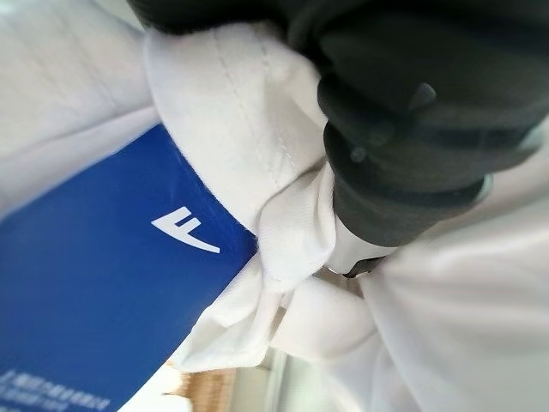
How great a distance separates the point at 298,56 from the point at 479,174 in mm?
54

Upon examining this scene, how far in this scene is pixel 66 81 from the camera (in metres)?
0.086

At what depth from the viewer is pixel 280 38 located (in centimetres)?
6.8

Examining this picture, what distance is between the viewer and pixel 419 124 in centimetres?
5.6

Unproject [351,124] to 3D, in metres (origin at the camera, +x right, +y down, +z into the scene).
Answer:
(0.016, -0.022, 0.062)

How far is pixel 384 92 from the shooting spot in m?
0.055

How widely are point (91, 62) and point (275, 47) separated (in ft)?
0.201

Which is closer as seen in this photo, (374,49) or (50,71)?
(374,49)

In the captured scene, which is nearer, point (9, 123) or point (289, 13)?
point (289, 13)

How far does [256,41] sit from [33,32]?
0.072 meters

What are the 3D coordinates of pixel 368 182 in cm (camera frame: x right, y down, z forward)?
(2.4, -1.1, 7.2)

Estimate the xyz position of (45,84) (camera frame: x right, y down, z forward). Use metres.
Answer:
(-0.075, -0.043, 0.085)

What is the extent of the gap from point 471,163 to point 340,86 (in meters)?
0.034

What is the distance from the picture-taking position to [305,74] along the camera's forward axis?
2.82 inches

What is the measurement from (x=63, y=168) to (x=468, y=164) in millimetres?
123

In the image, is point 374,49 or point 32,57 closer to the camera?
point 374,49

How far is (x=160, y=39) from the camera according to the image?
7.4cm

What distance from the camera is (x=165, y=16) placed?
6.8 centimetres

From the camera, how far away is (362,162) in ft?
0.230

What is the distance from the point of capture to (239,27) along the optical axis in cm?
6.9

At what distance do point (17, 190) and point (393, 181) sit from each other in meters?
0.121
